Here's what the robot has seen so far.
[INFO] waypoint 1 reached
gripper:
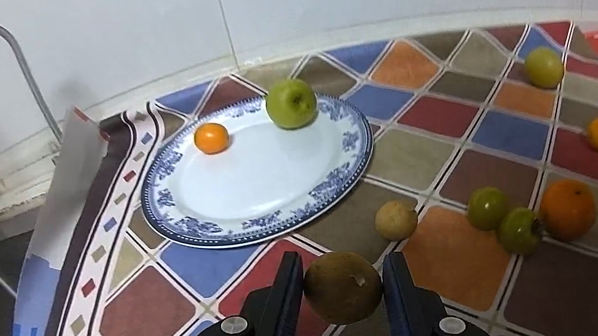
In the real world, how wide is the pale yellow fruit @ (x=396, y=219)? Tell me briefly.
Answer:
Somewhere near 1.1 inches.
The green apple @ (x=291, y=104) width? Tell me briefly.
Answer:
Probably around 1.9 inches.
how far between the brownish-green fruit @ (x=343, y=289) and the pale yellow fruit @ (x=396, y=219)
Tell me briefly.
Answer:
roughly 4.4 inches
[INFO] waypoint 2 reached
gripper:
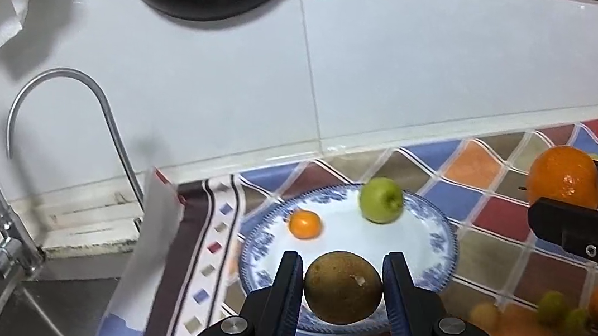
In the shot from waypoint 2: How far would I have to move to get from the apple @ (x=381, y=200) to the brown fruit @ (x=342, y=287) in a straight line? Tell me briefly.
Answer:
Around 10.0 inches, point to point.
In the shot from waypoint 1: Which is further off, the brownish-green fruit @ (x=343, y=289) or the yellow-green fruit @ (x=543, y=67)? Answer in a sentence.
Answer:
It would be the yellow-green fruit.
